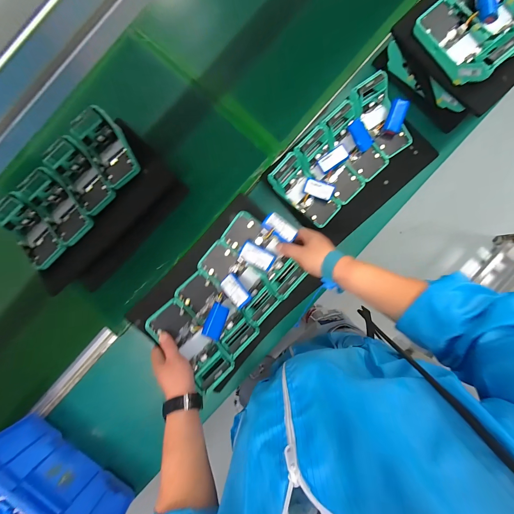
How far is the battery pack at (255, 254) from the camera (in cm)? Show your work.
Edge pixels: (241, 246), (272, 265)
True size ≈ 6.9 cm
Size in the image = √((272 - 241)² + (265 - 246)²) = 36 px
Focal length ≈ 240 px
Depth = focal length · true size / size in the image = 240 · 6.9 / 36 = 46.0 cm
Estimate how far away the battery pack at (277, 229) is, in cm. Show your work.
Edge pixels: (265, 217), (294, 240)
True size ≈ 7.0 cm
Size in the image = √((294 - 265)² + (240 - 217)²) = 37 px
Depth = focal length · true size / size in the image = 240 · 7.0 / 37 = 45.4 cm
